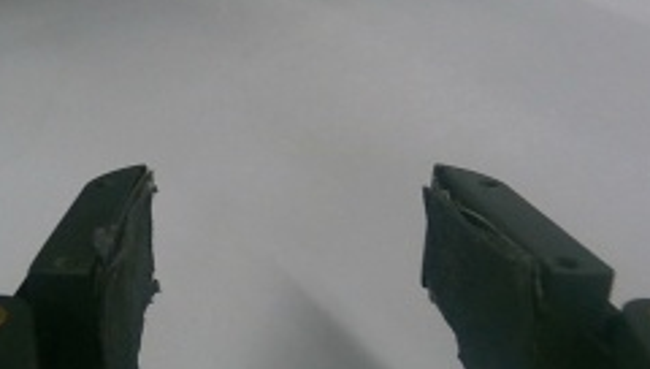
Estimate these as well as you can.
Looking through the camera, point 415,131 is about 0.183m away.
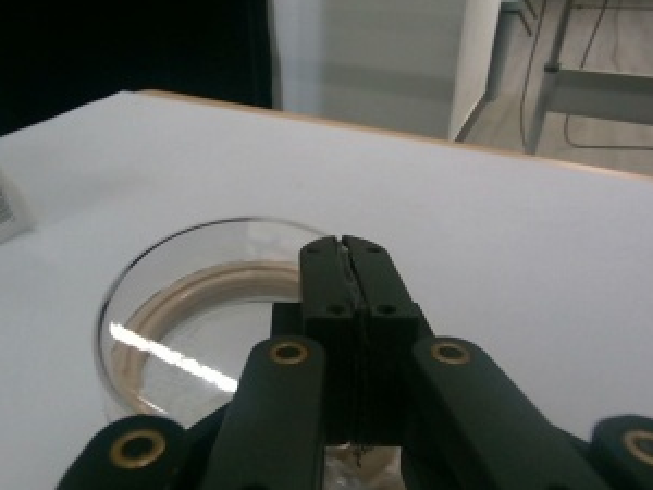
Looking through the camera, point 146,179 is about 0.411m away.
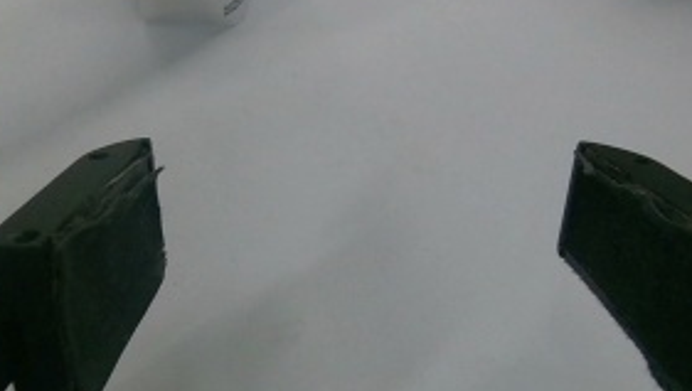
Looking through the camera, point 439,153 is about 0.193m away.
